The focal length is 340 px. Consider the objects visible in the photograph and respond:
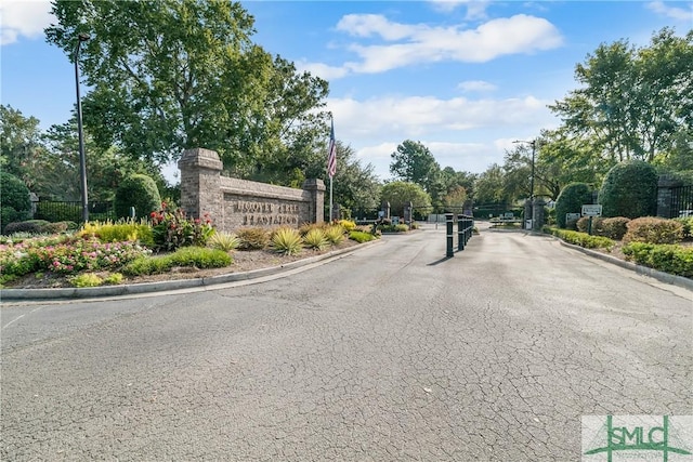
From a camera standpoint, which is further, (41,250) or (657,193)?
(657,193)

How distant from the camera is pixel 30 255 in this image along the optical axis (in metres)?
7.39

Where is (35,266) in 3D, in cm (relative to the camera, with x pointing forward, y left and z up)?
(732, 666, -76)

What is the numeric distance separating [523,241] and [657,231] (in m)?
8.38

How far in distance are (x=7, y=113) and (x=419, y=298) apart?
51540mm

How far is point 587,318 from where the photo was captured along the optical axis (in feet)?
15.5

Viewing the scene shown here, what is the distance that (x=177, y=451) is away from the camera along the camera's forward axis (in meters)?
2.18

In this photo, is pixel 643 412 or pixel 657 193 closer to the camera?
pixel 643 412

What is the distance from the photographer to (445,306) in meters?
5.30

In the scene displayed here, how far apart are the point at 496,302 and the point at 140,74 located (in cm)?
2649

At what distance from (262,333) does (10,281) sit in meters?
6.23

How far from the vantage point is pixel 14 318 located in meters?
4.99

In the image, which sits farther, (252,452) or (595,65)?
(595,65)

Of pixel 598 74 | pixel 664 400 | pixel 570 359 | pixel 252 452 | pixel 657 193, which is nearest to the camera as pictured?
pixel 252 452

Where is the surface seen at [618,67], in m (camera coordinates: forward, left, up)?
(27.19, -21.64, 12.99)

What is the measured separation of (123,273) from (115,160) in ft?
98.6

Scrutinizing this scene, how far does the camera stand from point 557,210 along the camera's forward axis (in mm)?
23094

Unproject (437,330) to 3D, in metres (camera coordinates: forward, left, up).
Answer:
(4.26, -1.14, -1.24)

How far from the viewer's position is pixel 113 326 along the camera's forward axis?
4.56m

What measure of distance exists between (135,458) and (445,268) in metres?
7.69

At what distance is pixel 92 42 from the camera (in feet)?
67.1

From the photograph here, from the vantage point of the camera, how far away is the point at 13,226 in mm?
17281

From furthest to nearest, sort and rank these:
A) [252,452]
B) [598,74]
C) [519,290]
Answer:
[598,74], [519,290], [252,452]
